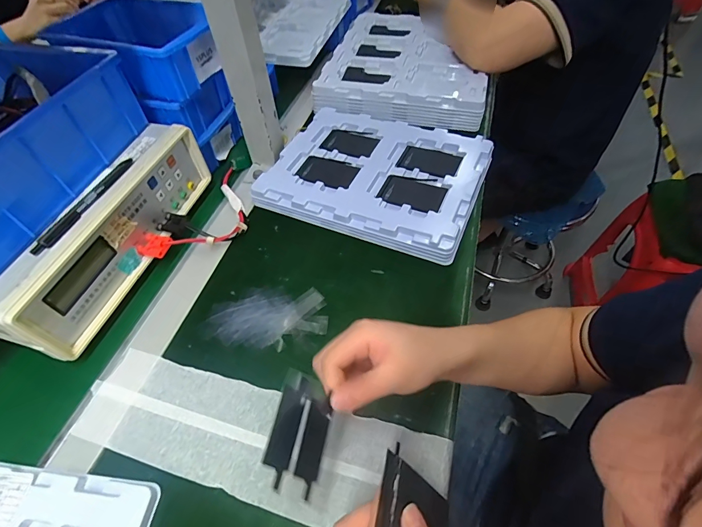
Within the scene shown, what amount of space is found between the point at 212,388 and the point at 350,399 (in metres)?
0.172

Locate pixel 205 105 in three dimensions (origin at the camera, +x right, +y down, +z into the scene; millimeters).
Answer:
(-200, -217, 510)

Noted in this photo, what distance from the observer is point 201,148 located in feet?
1.710

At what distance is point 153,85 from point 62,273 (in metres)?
0.240

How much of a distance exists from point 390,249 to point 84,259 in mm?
329

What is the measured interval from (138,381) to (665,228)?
3.288ft

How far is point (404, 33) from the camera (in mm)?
705

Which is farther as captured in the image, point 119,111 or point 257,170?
point 257,170

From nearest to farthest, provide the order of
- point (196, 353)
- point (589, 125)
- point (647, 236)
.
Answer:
point (196, 353) < point (589, 125) < point (647, 236)

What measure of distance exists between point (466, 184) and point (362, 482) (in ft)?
1.160

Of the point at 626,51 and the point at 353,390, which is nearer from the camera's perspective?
the point at 353,390

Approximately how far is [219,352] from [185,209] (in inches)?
8.24

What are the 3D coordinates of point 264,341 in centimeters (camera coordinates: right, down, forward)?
(-9.2, 8.3, 39.3)

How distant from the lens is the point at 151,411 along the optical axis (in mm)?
356

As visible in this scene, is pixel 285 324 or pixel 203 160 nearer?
pixel 285 324

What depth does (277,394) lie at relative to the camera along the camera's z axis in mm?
361

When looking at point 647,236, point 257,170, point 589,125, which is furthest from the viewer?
point 647,236

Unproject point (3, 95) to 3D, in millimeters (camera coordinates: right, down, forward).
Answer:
(-427, -207, 457)

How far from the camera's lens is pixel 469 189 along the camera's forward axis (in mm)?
467

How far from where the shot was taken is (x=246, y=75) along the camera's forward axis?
453 mm

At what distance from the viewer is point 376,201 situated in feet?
1.537

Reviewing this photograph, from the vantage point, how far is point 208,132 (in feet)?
1.696

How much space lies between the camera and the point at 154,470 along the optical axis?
32.4 cm
